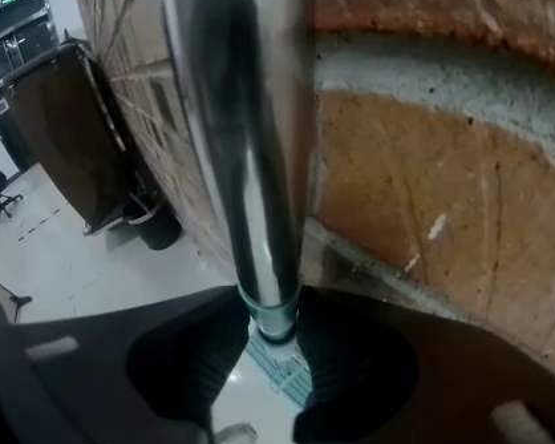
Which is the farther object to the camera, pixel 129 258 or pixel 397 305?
pixel 129 258

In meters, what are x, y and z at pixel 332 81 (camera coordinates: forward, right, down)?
(0.038, 0.013, -0.032)

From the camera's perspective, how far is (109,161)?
824 millimetres

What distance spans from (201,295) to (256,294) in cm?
2.5

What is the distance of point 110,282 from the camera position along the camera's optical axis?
0.97 m

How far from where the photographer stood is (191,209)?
37.9 cm

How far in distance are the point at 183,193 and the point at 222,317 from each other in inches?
12.26

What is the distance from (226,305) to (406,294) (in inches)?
2.96

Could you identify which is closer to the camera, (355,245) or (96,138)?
(355,245)

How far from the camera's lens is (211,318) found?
3.00 inches

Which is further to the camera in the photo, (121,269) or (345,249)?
(121,269)

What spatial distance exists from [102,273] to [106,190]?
0.52m

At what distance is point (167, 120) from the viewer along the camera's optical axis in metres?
0.15

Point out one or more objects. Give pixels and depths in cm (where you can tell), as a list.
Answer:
- brick wall (487, 188)
- mop (235, 95): 3.5 cm

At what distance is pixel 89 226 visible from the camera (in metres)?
0.89

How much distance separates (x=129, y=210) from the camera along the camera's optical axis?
93.5 centimetres

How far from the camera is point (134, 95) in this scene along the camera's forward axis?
0.23 metres

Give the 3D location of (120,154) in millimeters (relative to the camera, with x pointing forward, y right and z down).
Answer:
(884, -865, -338)
